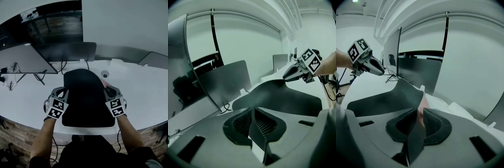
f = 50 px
What's the camera's distance to the mat seen at (390,98), in centimeters? A rough figure will do.
27 cm.
Does the spot at pixel (401,65) or the spot at pixel (398,39) sit farther from the camera?
the spot at pixel (401,65)
Do you think the spot at pixel (431,95) or the spot at pixel (446,94) is closer to the camera?
I'd say the spot at pixel (431,95).
If I'm looking through this camera, how far away is the spot at pixel (415,68), in centimeters? A rough figure will do.
The depth is 40 cm.
Out of the spot at pixel (446,75) and the spot at pixel (437,99), which one is the farther away?
The spot at pixel (446,75) is further away.
Checking: how far is the spot at pixel (398,39) from the mat seen at (390,98), in centimeters? A rough figure will do.
39 cm
